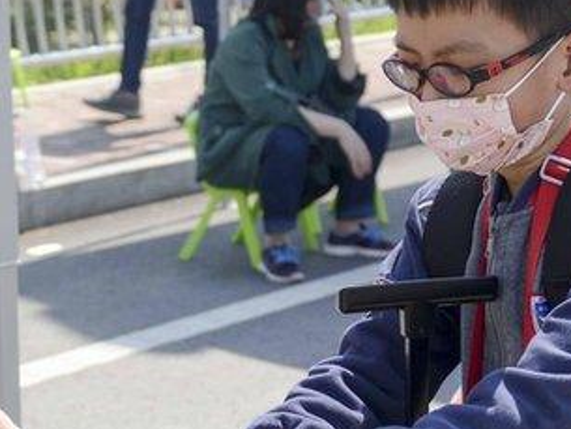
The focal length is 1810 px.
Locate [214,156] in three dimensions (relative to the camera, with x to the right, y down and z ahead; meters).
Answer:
(-0.27, -0.22, 6.99)

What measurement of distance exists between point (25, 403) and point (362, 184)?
2179mm

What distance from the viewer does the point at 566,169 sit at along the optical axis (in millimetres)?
1804

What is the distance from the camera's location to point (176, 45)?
36.9ft

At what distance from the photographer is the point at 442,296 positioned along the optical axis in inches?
70.2

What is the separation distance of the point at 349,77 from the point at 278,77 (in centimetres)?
36

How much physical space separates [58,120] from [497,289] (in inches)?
321

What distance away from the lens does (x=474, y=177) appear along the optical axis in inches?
77.1

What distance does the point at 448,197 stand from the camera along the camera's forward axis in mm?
1959

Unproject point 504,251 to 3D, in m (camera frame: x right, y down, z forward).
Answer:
(0.22, 0.04, 1.85)

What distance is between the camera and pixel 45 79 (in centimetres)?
1219

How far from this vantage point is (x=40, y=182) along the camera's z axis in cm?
794

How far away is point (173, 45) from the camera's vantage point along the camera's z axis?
11.2 metres

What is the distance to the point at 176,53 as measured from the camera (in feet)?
41.0

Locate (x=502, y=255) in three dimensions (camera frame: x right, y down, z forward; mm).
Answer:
(222, 42, 1845)
